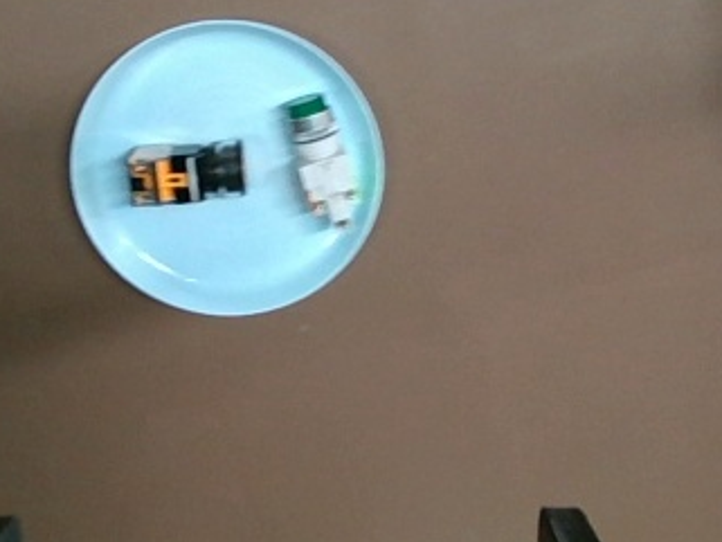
**Question:** At what distance from the camera does pixel (367, 248) appear? Reply in plain English.
**Answer:** It's roughly 22.3 inches from the lens.

**Question:** Between pixel (484, 208) and pixel (345, 268), what's the distance? Reply in plain English.
**Answer:** About 3.9 inches apart.

**Question:** Compute the depth of pixel (30, 347) in camera coordinates. Reply in plain English.
**Answer:** That's 22.3 inches.

**Question:** How far apart are pixel (95, 288) and pixel (367, 248) in real space, point to point? Reply in plain English.
**Answer:** I get 6.9 inches.

**Question:** Roughly how far is pixel (66, 329) from pixel (592, 37) in the actual scene? Reply in plain English.
**Answer:** Around 15.0 inches.

**Question:** If I'm looking through this camera, how far away is pixel (95, 288)? Reply in plain English.
**Answer:** Roughly 21.9 inches from the viewpoint.

**Question:** Can you tell how far pixel (345, 268) is from the camera? Reply in plain English.
**Answer:** That's 22.4 inches.

